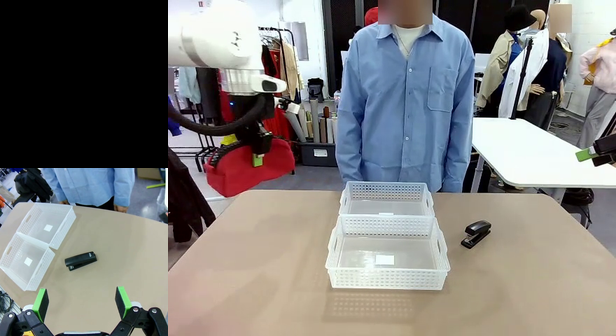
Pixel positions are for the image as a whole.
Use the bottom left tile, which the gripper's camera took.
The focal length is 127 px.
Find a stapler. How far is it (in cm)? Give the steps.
Pixel: (80, 260)
Endpoints: (66, 265), (95, 255)
Size in pixels = sqrt((95 - 66)^2 + (265 - 255)^2) = 31 px
True size ≈ 11.5 cm
Depth = focal length * true size / size in pixels = 127 * 11.5 / 31 = 47.1 cm
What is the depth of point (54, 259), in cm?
56.5
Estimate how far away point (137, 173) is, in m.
1.674
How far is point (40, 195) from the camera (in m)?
2.059
